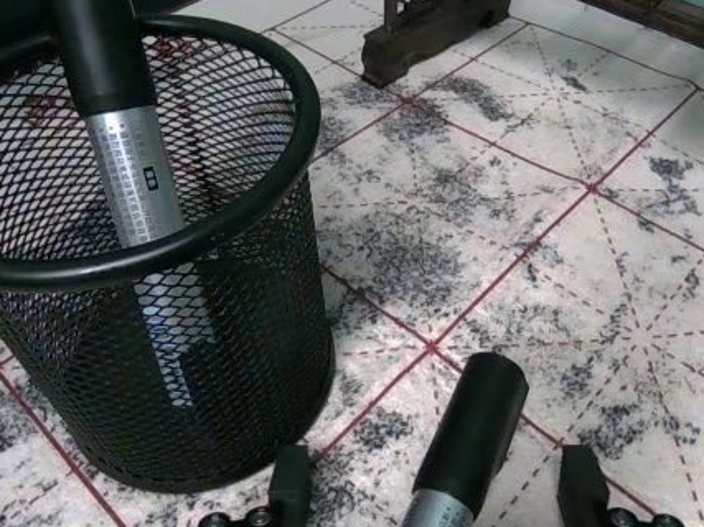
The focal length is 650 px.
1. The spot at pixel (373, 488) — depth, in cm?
18.3 cm
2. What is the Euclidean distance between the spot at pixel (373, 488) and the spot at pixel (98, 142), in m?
0.116 m
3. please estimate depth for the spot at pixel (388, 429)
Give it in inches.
7.7 in
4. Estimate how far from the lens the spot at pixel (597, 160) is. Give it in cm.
26.9 cm
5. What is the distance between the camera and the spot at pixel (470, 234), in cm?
24.5 cm
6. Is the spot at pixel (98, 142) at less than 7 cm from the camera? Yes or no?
no
